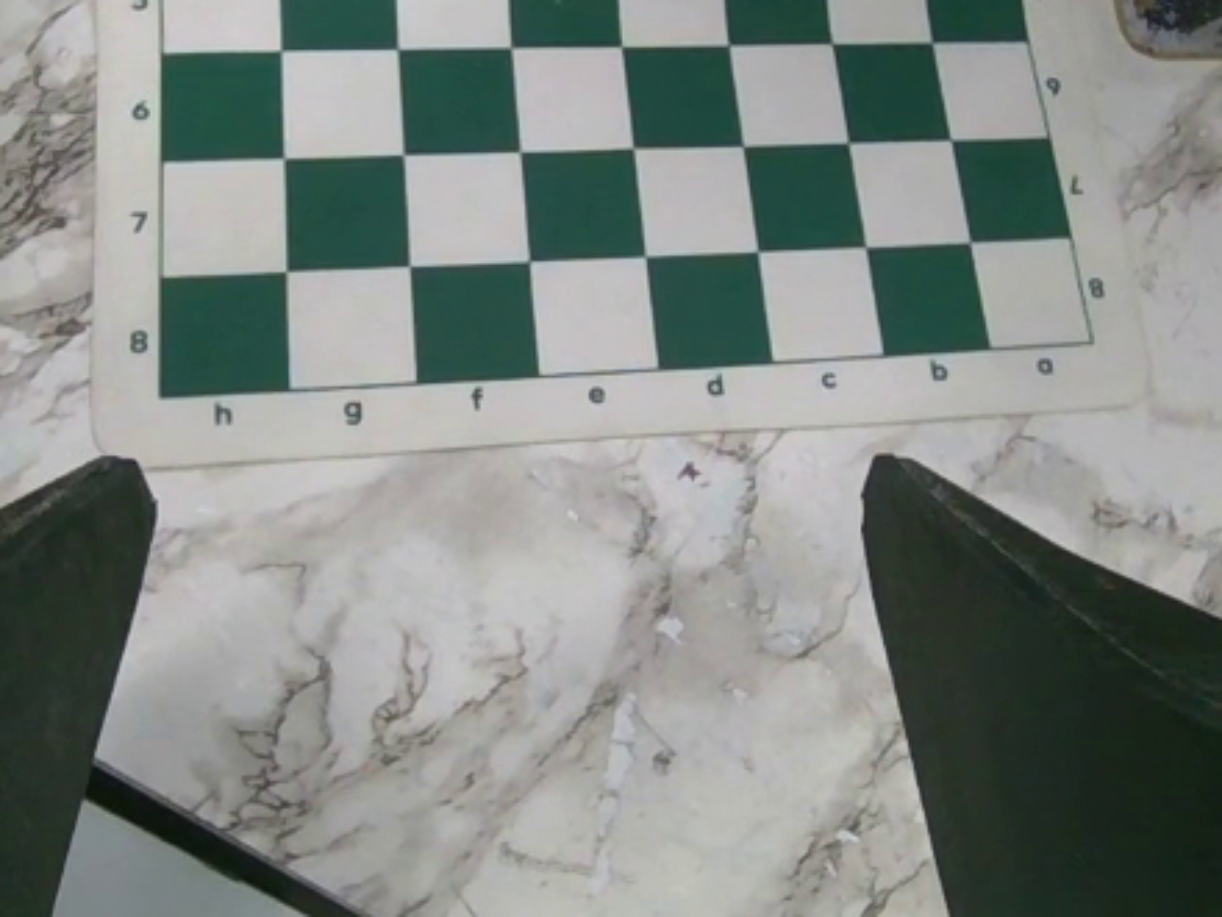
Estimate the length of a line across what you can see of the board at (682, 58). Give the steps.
Physical size ≈ 32.5 cm
Endpoints: (101, 58), (1062, 58)
Apparent size = 1062 - 101 = 961 px
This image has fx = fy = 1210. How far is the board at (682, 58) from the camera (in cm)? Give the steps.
Distance from the camera = focal length · physical size / apparent size = 1210 · 32.5 / 961 = 40.9 cm
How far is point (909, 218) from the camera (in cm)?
39.9
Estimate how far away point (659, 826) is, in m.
0.338
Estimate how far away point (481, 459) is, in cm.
35.8
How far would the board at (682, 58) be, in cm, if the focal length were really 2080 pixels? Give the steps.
Distance from the camera = focal length · physical size / apparent size = 2080 · 32.5 / 961 = 70.3 cm
